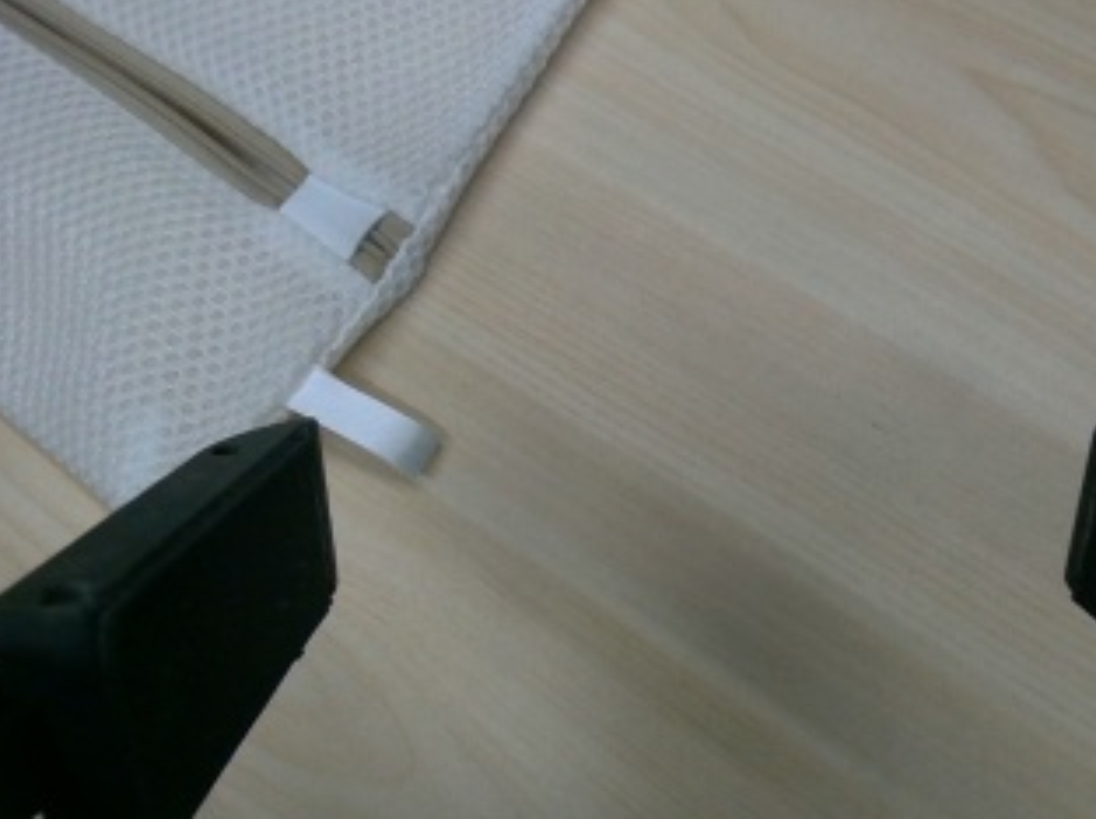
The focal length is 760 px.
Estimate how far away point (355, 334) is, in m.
0.171
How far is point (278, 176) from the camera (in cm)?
18.3
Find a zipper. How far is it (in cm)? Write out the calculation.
Position in the image: (362, 232)
Edges: (157, 132), (188, 86)
Span in pixels = √((188 - 157)² + (132 - 86)²) = 55 px
Physical span ≈ 1.4 cm
Depth = focal length · physical span / span in pixels = 760 · 1.4 / 55 = 19.3 cm
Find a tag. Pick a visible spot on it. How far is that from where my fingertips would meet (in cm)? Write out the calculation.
Where the fingertips would meet: pixel (692, 442), depth ≈ 11.2 cm
Tag: pixel (327, 400), depth ≈ 16.7 cm
Forward = object depth - fingertip depth = 16.7 - 11.2 = 5.5 cm
Right of the fingertips ≈ -7.6 cm
Down from the fingertips ≈ -0.6 cm
Total distance = √(forward² + right² + down²) = √(5.5² + (-7.6)² + (-0.6)²) = 9.4 cm
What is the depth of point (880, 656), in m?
0.153
